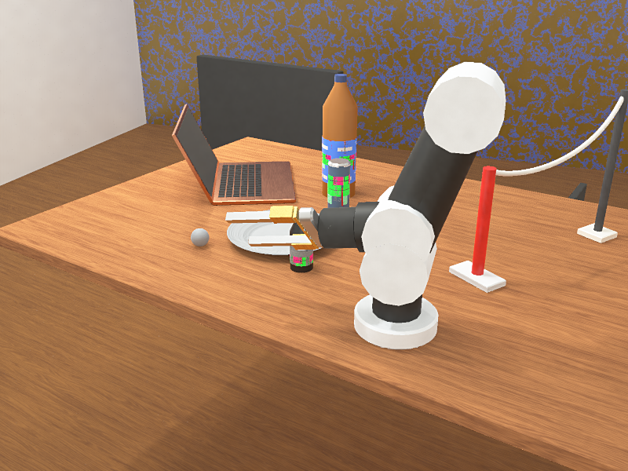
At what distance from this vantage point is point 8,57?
398.0cm

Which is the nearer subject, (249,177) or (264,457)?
(249,177)

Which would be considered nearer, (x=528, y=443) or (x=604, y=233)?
(x=528, y=443)

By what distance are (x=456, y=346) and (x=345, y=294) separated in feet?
0.812

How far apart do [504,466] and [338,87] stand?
1.188 meters

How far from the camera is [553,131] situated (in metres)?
4.365

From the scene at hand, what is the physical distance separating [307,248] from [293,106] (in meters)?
2.078

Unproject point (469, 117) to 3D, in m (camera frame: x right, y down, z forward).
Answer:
(0.213, -0.162, 0.894)

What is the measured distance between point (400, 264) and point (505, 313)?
28.0 cm

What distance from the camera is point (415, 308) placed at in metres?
1.078

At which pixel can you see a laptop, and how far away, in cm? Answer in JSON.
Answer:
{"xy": [231, 175], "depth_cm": 182.2}

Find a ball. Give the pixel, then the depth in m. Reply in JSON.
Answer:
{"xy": [199, 237], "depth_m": 1.404}

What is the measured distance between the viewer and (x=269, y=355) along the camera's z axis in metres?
2.406

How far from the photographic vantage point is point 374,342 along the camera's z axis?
107.3cm

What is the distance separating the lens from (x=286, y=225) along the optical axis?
1523 millimetres

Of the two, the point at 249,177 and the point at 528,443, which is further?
the point at 249,177

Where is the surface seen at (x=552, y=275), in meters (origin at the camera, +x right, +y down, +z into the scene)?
(0.478, 0.081, 1.305)

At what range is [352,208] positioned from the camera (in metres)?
1.063

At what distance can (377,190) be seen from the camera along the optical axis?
1751mm
